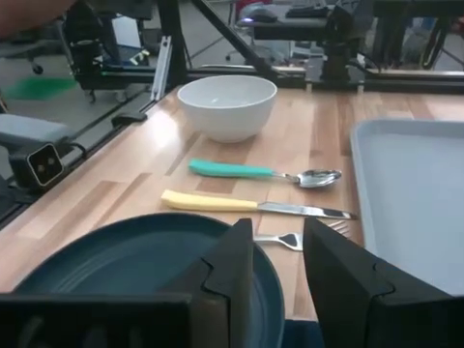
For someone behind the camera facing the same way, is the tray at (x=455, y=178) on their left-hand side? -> No
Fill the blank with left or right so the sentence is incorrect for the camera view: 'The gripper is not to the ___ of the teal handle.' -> Right
